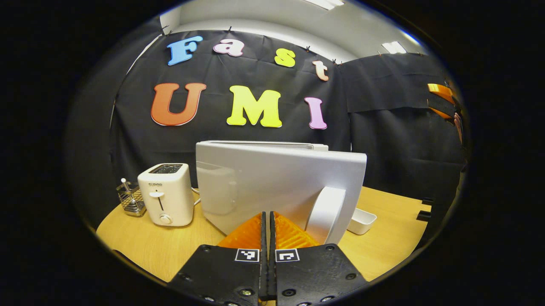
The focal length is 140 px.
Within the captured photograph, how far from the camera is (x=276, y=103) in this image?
33.38 inches

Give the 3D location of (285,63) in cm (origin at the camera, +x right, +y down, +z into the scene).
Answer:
(12.0, -82.8, 85.2)

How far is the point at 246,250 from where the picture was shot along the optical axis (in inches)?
2.62

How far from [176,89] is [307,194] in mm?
855

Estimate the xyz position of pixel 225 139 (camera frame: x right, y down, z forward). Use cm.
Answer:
(-25.4, -10.0, 73.0)

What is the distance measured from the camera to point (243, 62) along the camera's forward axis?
0.723 m

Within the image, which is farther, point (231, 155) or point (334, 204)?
point (231, 155)

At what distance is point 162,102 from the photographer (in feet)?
1.720

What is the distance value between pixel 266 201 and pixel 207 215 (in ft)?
0.723

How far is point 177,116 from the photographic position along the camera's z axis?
585mm

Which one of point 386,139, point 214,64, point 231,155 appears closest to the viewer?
point 231,155

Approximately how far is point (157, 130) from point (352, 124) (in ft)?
4.826

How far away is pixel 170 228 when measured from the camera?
9.10 inches

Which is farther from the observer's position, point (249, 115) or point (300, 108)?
point (300, 108)

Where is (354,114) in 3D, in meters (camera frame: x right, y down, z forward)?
(0.781, -0.424, 1.035)

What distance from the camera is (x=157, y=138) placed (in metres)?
0.538

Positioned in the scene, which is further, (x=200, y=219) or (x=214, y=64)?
(x=214, y=64)

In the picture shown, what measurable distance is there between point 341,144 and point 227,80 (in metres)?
1.060

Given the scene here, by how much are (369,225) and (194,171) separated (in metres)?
0.802

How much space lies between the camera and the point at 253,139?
0.797m

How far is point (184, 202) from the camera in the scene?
0.877ft

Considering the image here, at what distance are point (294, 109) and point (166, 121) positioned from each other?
2.671ft

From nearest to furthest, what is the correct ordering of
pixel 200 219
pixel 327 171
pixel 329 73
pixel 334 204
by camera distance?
pixel 334 204
pixel 327 171
pixel 200 219
pixel 329 73
